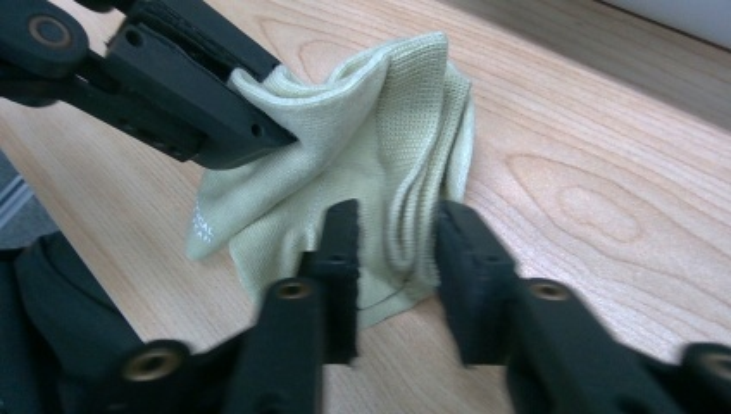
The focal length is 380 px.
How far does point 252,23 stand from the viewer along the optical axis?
173mm

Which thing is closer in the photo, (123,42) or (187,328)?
(123,42)

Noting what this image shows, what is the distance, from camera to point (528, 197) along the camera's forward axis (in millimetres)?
121

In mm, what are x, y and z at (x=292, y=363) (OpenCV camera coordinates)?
(-10, 21, 51)

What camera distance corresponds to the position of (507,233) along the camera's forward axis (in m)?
0.119

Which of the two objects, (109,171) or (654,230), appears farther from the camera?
(109,171)

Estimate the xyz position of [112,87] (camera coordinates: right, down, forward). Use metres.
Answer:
(-0.047, -0.022, 0.069)

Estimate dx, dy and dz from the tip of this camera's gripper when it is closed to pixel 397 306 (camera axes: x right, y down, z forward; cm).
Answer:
(0.1, 2.5, 0.6)

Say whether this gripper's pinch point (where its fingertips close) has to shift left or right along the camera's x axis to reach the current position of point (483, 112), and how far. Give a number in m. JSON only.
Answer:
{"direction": "right", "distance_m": 0.034}

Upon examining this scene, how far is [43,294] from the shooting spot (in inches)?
8.89

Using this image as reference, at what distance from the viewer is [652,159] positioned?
0.116 metres

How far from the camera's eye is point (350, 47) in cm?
15.6

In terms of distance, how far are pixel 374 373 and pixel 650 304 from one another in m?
0.082

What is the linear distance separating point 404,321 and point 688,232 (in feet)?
0.286

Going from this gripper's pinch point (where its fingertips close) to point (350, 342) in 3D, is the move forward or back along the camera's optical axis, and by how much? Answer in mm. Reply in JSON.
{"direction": "back", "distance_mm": 38}

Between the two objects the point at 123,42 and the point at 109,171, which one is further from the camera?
the point at 109,171

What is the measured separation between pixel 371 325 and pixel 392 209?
0.042m

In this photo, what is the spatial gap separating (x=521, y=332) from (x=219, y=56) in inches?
3.21

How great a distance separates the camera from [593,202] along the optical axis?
0.116 meters

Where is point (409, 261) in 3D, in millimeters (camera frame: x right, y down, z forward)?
(12, 14, 98)

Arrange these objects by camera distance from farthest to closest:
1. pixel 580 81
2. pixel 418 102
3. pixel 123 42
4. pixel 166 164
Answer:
pixel 166 164, pixel 580 81, pixel 418 102, pixel 123 42

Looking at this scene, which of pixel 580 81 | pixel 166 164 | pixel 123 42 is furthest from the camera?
pixel 166 164

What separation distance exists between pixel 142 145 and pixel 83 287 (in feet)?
0.368

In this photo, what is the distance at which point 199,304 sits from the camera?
13.5 cm

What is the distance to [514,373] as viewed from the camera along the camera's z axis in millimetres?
65

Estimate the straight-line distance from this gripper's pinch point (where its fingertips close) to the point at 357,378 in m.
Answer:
0.048
